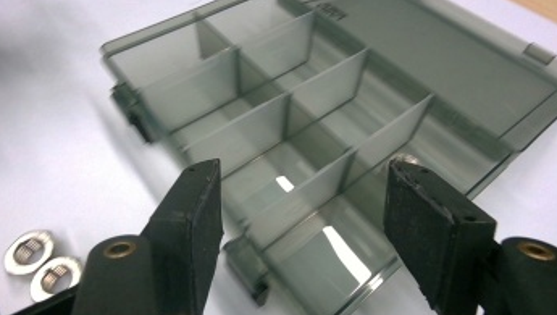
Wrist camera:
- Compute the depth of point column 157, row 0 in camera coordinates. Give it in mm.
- 309 millimetres
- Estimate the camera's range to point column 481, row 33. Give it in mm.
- 291 millimetres
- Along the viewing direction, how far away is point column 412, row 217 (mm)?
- 85 millimetres
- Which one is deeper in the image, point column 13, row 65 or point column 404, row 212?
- point column 13, row 65
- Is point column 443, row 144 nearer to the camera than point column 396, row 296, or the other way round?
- point column 396, row 296
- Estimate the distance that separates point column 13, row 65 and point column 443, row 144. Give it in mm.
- 307 millimetres
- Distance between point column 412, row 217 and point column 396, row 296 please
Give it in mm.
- 103 millimetres
